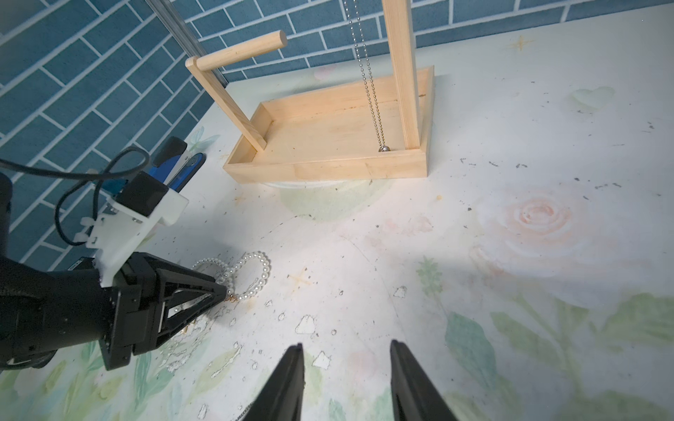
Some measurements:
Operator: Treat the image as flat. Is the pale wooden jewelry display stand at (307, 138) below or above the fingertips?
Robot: above
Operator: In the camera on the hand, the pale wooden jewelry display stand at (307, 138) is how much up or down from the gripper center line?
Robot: 23 mm up
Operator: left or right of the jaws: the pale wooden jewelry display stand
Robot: left
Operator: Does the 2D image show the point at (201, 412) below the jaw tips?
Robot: yes
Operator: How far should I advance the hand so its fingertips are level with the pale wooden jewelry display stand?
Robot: 352 mm
